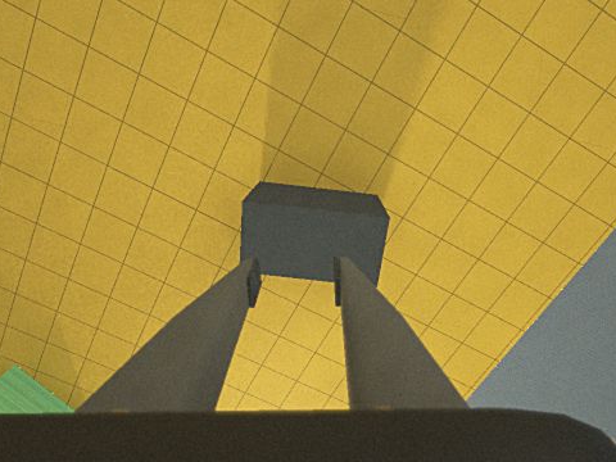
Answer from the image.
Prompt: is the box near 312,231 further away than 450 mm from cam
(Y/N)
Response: N.

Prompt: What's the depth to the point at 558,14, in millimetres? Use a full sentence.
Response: In camera coordinates, the point at 558,14 has a depth of 246 mm.

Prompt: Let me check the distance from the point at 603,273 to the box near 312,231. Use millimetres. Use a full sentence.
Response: The Euclidean distance from the point at 603,273 to the box near 312,231 measures 1121 mm.

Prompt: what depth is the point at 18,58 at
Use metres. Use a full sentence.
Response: Relative to the camera, the point at 18,58 sits at a depth of 0.276 m.

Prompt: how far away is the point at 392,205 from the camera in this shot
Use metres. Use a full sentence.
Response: From where the picture was taken, the point at 392,205 is about 0.297 m away.

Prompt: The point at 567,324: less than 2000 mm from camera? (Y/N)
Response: Y.

